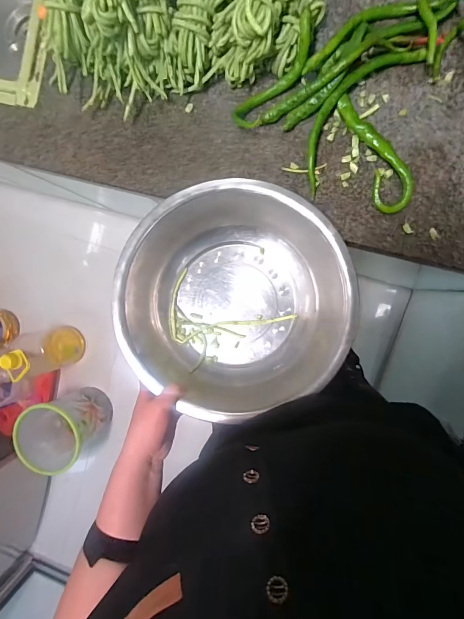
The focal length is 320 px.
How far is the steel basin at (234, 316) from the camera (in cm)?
45.7
